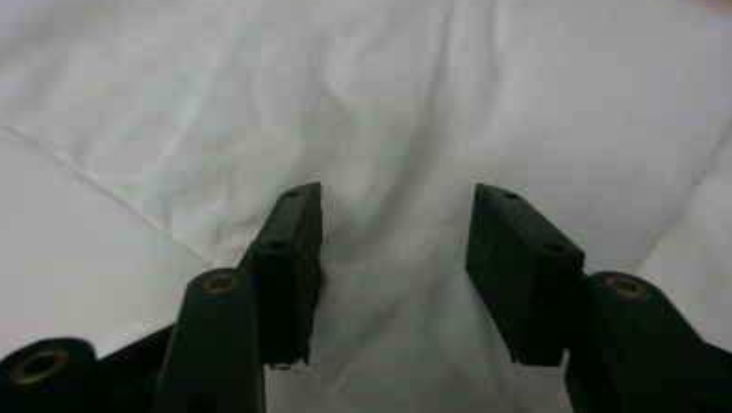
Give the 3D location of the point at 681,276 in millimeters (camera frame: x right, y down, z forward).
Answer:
(101, 23, 131)

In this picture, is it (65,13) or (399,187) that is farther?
(65,13)

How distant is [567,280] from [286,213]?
0.059 meters

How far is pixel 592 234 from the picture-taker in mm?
122

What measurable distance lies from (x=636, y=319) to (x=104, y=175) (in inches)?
6.75

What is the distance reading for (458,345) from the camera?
108mm

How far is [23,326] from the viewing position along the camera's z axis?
12.9 cm

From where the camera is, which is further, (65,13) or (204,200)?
(65,13)

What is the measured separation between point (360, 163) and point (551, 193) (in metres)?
0.064

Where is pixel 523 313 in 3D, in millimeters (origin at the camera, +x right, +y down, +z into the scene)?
(30, 20, 77)

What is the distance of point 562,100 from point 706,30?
0.082 m

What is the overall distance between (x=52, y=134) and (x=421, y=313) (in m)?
0.162

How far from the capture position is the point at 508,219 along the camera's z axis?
88 millimetres

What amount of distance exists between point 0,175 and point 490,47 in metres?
0.202

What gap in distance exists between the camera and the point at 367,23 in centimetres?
16.4

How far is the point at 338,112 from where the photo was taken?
5.95 inches

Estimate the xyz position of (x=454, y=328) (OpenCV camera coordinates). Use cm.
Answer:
(2.4, 3.3, 11.1)

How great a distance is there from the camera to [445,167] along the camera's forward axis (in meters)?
0.144

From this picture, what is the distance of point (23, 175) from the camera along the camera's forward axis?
155 millimetres

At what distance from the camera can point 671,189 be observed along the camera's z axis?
0.450 ft
